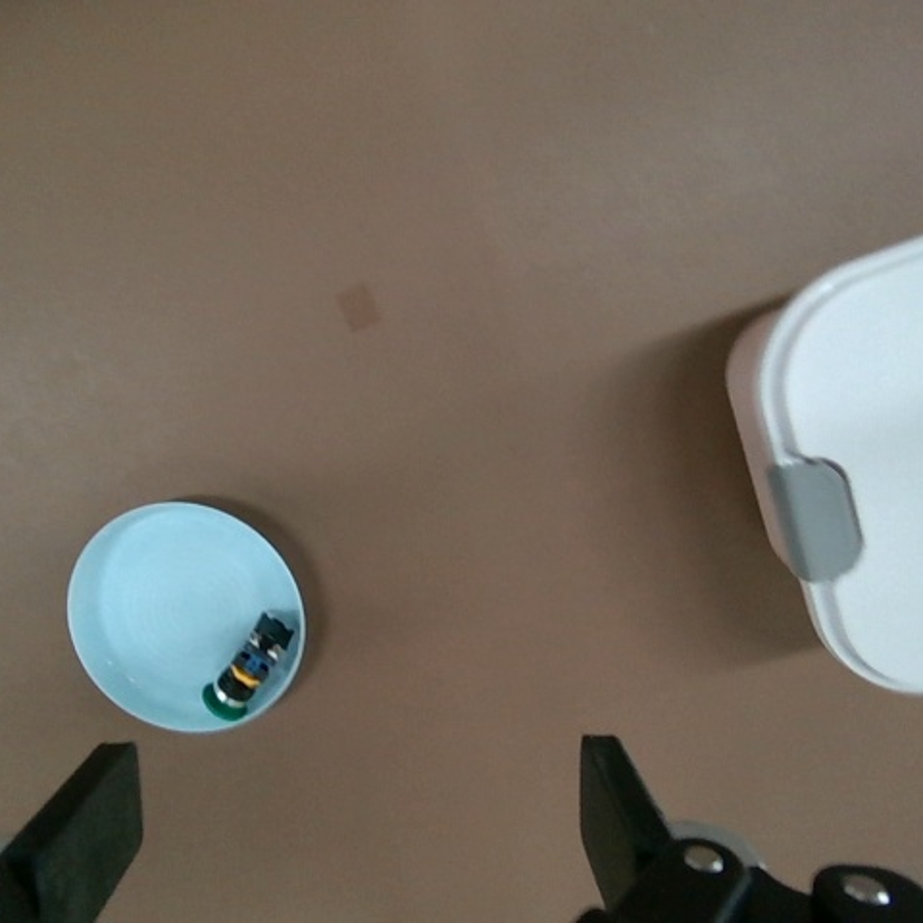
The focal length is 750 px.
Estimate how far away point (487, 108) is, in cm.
50.4
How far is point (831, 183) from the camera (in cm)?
49.8
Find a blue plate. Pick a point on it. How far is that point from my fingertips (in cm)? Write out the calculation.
Where the fingertips would meet: pixel (365, 751), depth ~ 16.4 cm
Blue plate: pixel (172, 585), depth ~ 57.9 cm
Forward = object depth - fingertip depth = 57.9 - 16.4 = 41.5 cm
Right of the fingertips ~ -17.6 cm
Down from the fingertips ~ 2.8 cm
Total distance = sqrt(forward**2 + right**2 + down**2) = sqrt(41.5**2 + (-17.6)**2 + 2.8**2) = 45.2 cm
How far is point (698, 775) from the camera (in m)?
0.581
